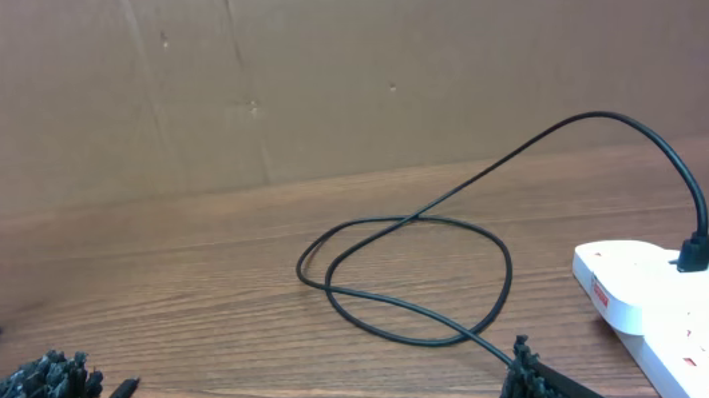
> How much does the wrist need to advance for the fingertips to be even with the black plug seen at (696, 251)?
6.5 in
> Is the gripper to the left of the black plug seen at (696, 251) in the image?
Yes
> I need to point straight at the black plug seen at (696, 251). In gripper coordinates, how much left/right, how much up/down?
9.7 in right, 2.3 in down
